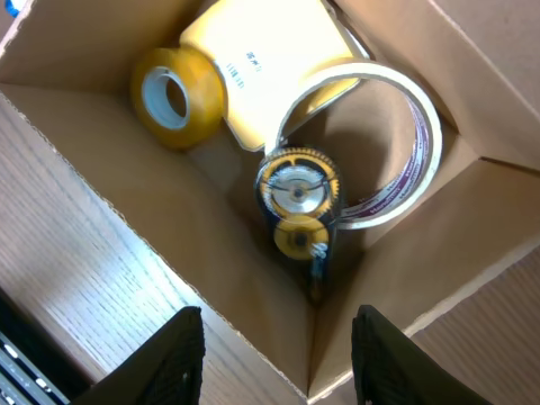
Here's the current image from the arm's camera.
From the camera's own point of view, is the white tape roll at 394,198 toward its right or left? right
If a tool must reach the white tape roll at 394,198 from the side facing the yellow tape roll at 181,66, is that left or right, from the camera's view? left
